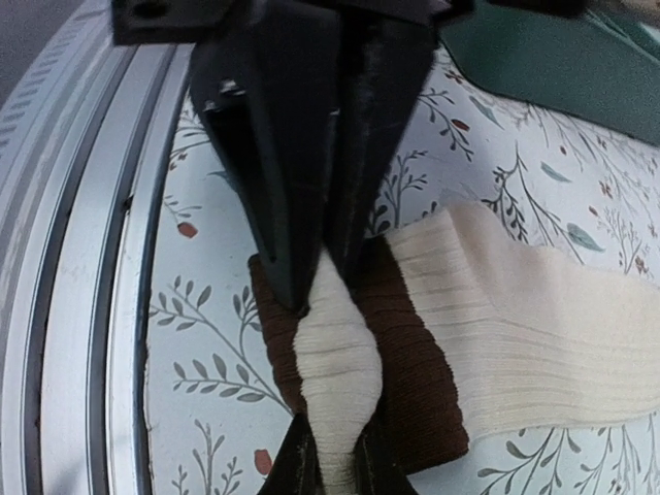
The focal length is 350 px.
How much more must the gripper move forward for its fingers to be level with the green organizer at (590, 67)?
=> approx. 14.5 centimeters
Is the green organizer at (590, 67) leftward or rightward of the gripper?
=> right
